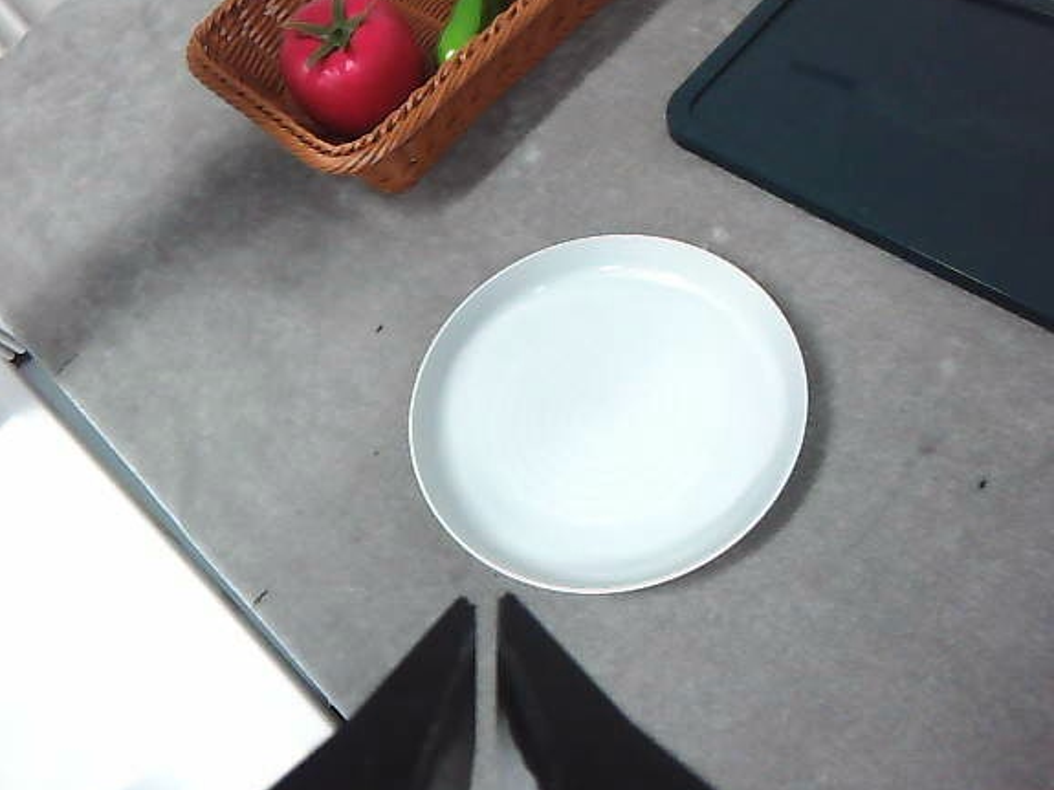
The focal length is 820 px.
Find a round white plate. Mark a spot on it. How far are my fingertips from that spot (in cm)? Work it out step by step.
Where the fingertips would meet: at (488, 623), depth ≈ 12.3 cm
Round white plate: at (611, 398), depth ≈ 40.0 cm
Ahead = object depth − fingertip depth = 40.0 − 12.3 = 27.7 cm
Right of the fingertips ≈ 6.2 cm
Down from the fingertips ≈ -4.2 cm
Total distance = √(ahead² + right² + down²) = √(27.7² + 6.2² + (-4.2)²) = 28.7 cm
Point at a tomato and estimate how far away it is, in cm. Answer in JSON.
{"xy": [351, 55], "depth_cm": 47.6}
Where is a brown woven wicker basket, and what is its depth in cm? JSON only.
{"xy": [233, 50], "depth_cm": 53.5}
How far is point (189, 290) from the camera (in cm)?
52.0
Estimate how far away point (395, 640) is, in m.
0.38
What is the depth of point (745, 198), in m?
0.43
